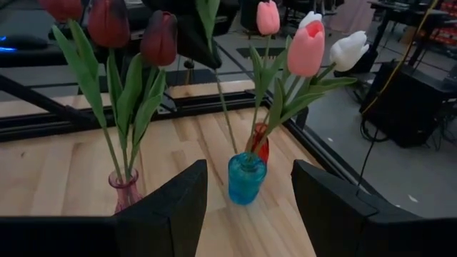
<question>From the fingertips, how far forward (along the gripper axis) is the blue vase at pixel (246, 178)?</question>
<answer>237 mm</answer>
